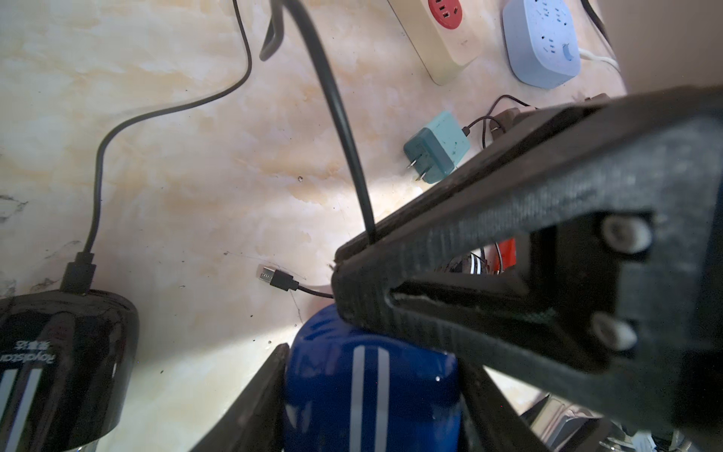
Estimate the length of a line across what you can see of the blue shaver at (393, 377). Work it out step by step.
Real size ~ 4.9 cm
Edges: (284, 377), (458, 377)
Apparent size = 458 - 284 = 174 px
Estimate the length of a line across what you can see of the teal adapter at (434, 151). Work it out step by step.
Real size ~ 5.1 cm
Edges: (415, 169), (461, 129)
Apparent size = sqrt((461 - 415)**2 + (169 - 129)**2) = 61 px
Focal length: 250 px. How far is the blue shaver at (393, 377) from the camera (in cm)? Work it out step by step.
Depth = focal length * real size / apparent size = 250 * 4.9 / 174 = 7.0 cm
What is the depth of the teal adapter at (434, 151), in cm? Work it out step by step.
Depth = focal length * real size / apparent size = 250 * 5.1 / 61 = 20.9 cm
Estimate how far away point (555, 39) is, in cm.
29.4
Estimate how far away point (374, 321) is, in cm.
6.9
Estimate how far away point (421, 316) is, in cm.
6.5
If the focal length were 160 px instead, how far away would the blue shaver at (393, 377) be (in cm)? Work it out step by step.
Depth = focal length * real size / apparent size = 160 * 4.9 / 174 = 4.5 cm
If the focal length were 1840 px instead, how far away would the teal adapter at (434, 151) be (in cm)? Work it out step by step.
Depth = focal length * real size / apparent size = 1840 * 5.1 / 61 = 153.8 cm
